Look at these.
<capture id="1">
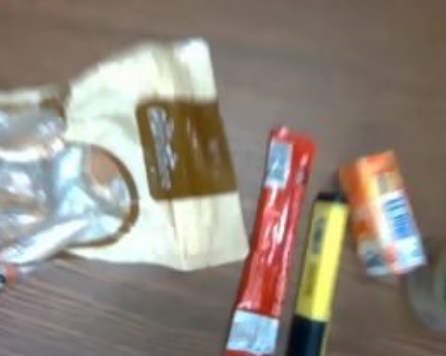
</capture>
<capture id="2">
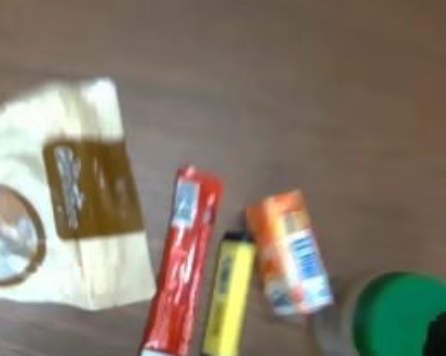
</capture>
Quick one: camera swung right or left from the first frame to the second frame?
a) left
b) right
b)
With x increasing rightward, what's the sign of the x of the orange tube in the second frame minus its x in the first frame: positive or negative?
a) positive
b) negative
b)
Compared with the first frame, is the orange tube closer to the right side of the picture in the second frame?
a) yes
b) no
b)
